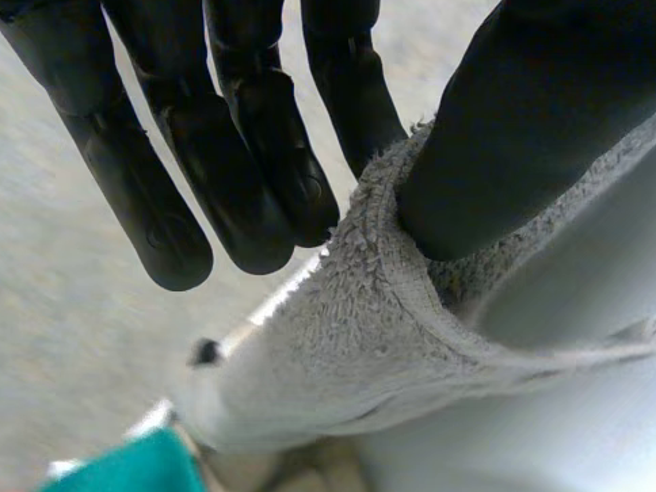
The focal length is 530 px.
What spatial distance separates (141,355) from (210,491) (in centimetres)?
35.8

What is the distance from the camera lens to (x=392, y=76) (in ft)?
2.85

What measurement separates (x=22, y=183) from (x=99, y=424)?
32.1 centimetres

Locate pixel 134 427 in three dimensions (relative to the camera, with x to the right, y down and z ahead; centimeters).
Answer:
(-26.0, 24.5, 69.8)

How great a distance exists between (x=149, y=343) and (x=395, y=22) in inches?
24.31

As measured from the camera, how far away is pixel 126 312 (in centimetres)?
69.1

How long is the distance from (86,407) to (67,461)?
74 mm

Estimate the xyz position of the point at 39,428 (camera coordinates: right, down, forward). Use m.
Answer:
(-0.363, 0.230, 0.646)

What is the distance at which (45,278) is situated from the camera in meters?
0.64

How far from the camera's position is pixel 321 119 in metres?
0.81

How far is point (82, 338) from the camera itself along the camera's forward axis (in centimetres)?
66.6

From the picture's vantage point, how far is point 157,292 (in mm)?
708

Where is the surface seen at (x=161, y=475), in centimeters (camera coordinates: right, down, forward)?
(-12.5, 17.3, 38.9)

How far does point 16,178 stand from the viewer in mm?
622

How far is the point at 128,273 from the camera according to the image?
689 mm

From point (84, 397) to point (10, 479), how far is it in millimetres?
128

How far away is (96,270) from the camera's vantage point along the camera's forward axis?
670 millimetres

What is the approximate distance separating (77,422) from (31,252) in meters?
0.23
